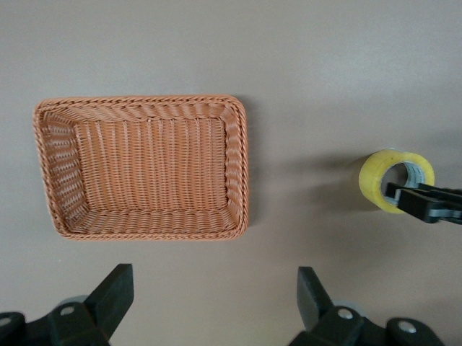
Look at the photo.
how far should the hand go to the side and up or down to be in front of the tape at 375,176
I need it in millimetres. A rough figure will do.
Right by 253 mm / up by 33 mm
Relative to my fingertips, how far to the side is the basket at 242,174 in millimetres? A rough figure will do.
Right by 24 mm
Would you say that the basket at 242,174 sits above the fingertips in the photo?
Yes
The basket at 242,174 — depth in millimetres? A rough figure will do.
465 mm
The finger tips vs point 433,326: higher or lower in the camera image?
Higher
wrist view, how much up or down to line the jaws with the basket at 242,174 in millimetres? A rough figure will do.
Up by 39 mm
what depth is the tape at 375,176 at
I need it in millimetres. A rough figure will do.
475 mm
